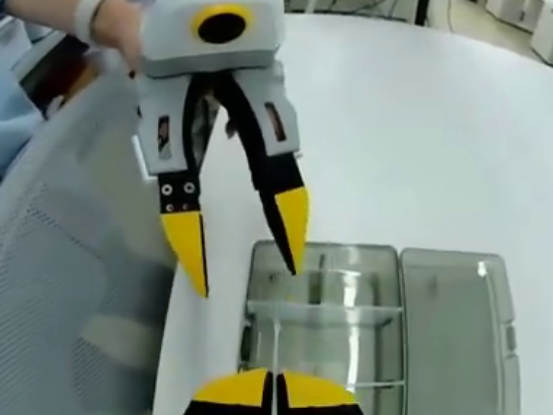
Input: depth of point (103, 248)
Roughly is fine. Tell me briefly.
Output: 26cm or so.
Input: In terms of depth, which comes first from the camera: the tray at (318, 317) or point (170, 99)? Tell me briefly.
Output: Point (170, 99) is nearer the lens.
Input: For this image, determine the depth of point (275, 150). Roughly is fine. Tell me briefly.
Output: About 17cm from the camera.
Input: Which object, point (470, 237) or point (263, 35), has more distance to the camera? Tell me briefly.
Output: Point (470, 237) sits farther back.
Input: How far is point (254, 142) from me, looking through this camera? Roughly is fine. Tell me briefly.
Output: It's 18cm away.
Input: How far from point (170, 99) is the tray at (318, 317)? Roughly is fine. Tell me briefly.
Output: Around 20cm.
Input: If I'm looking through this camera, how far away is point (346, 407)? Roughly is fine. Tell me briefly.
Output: Looks like 7cm.
